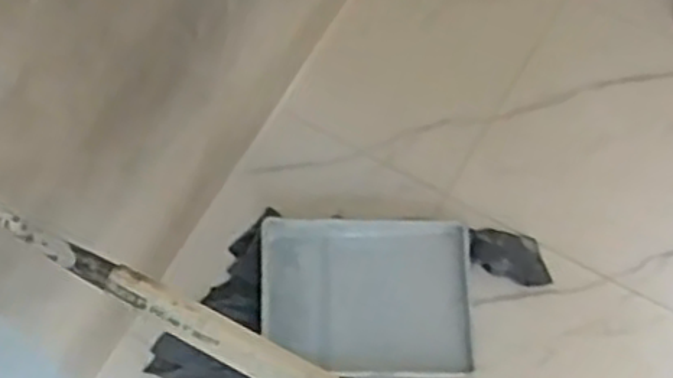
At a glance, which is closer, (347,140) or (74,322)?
(74,322)

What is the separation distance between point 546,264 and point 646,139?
1.094 feet

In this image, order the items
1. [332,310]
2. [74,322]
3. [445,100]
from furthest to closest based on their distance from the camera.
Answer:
[445,100] > [332,310] > [74,322]

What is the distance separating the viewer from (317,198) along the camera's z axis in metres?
1.66

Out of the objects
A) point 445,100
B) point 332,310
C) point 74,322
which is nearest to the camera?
point 74,322

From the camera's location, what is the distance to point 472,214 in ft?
5.38

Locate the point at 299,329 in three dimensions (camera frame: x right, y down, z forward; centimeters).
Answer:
(-6.2, 24.4, 153.2)

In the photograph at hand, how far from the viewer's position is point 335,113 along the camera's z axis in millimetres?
1686

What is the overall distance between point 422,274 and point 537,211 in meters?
0.26

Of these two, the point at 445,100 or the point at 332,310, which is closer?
the point at 332,310

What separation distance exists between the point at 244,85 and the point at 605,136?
0.68 metres

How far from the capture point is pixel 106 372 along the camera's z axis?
151.8cm

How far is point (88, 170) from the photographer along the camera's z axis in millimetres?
1196

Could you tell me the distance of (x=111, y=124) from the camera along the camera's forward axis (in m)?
1.25

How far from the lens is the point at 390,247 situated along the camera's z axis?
157.4 centimetres

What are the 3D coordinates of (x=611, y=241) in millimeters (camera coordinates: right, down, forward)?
(501, 97, 1615)

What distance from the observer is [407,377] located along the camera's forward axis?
146.0cm

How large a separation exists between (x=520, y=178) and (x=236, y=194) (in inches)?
20.64

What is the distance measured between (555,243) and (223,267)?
599 mm

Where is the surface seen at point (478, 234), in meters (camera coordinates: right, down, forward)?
(0.257, 0.084, 1.610)

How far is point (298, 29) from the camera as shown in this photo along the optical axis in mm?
1661

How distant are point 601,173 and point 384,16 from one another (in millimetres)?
501
